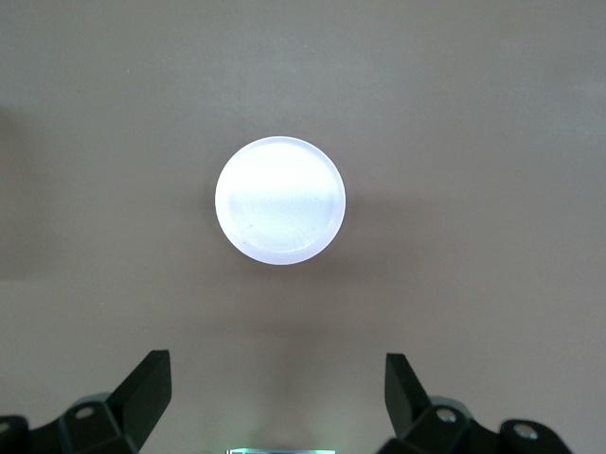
How far would I have to move to get from the spot at (446, 165) to the point at (281, 201) in a straight line? Answer in millimeters. Answer: 245
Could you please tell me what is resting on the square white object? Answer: The white object is actually round, and nothing distinct can be seen resting on it.
What's the camera depth reading for the point at (281, 201)? Answer in millimeters. Answer: 533
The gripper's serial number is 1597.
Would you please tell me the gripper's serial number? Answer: The gripper's serial number is 1597.
distance from camera to the spot at (446, 165)? Answer in millimeters. Answer: 530
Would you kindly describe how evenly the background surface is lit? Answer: The background is lit unevenly, with soft, dim shadows in places.
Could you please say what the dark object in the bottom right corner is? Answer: A black gripper finger
